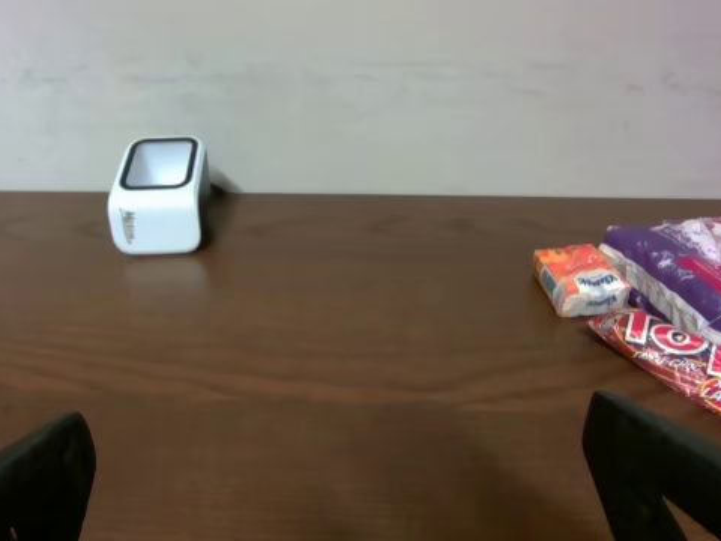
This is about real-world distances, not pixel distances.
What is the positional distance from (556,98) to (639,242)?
22.1cm

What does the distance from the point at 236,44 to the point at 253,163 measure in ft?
0.443

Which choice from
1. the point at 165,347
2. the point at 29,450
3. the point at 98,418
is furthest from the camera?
the point at 165,347

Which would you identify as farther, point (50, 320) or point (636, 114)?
point (636, 114)

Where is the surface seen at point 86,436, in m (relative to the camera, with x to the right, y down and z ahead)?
(-0.053, 0.032, 0.090)

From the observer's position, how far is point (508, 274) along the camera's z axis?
46.0 cm

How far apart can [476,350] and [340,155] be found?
31.6 cm

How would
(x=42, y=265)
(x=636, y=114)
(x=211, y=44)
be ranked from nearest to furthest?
(x=42, y=265) < (x=211, y=44) < (x=636, y=114)

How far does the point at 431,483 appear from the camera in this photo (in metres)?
0.273

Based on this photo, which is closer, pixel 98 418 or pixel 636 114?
pixel 98 418

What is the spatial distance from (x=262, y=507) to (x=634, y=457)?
0.221 m

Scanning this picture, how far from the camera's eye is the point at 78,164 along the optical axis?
23.50 inches

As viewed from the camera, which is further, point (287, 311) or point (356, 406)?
point (287, 311)

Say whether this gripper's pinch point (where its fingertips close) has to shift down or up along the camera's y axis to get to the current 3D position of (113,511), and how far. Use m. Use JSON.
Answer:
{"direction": "down", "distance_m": 0.094}

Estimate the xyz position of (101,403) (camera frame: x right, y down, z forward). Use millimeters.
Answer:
(-174, 89, 313)

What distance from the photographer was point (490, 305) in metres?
0.417

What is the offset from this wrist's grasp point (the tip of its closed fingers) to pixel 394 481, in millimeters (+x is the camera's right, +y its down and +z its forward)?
(25, 83, 178)

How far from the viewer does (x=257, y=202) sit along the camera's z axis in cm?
59.2

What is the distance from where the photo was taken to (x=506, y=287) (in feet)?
1.443

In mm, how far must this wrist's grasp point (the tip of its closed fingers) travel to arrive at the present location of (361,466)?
202

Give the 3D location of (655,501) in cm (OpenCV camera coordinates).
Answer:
(4.7, 3.7, 8.2)

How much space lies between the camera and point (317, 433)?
0.982ft

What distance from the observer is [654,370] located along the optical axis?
0.345 meters

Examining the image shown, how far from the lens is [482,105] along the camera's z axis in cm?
55.6

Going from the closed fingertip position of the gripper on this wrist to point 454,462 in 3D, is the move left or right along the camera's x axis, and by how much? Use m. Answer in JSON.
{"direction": "right", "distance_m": 0.060}

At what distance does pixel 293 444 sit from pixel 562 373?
19.2cm

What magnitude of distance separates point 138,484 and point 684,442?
0.273 metres
